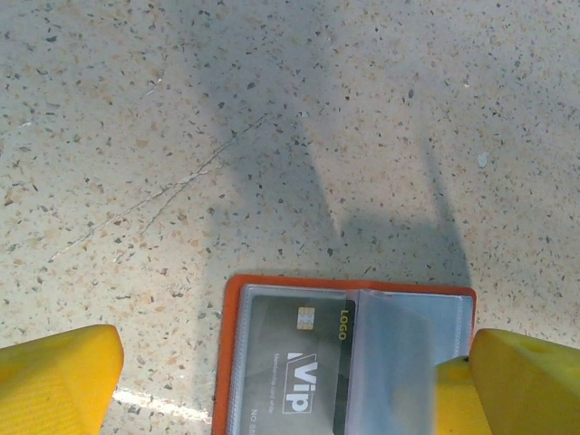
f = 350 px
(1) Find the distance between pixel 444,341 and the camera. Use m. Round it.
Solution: About 0.20m.
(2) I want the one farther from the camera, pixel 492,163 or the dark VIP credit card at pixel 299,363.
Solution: pixel 492,163
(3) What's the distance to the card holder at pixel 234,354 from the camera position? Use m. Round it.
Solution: It's 0.18m away.
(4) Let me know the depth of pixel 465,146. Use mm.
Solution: It's about 218mm away.
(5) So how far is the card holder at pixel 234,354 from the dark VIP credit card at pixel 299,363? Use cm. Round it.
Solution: roughly 3cm
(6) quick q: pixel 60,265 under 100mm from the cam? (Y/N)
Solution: N
